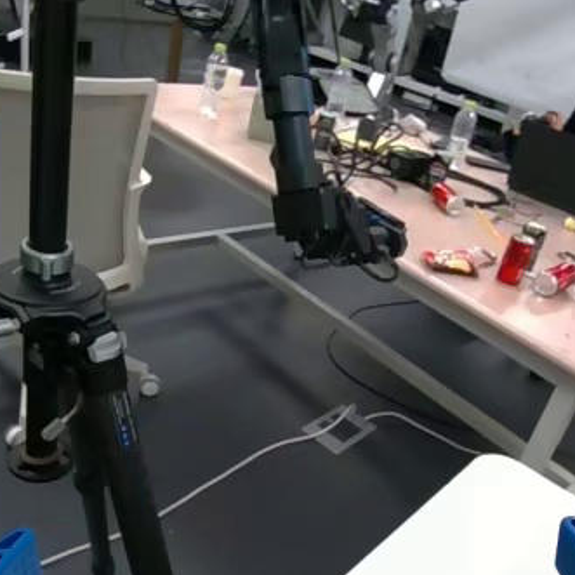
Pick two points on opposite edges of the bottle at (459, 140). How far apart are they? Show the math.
True size: about 20.9 cm
Edge pixels: (452, 163), (472, 101)
Size in pixels = sqrt((472 - 452)^2 + (163 - 101)^2) = 65 px
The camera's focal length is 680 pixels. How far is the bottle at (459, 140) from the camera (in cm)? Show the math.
Distance from the camera = focal length * true size / size in pixels = 680 * 20.9 / 65 = 218.6 cm
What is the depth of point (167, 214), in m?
3.302
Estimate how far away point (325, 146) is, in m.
2.036
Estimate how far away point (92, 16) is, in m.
5.848
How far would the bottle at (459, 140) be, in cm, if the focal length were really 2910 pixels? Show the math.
Distance from the camera = focal length * true size / size in pixels = 2910 * 20.9 / 65 = 935.7 cm
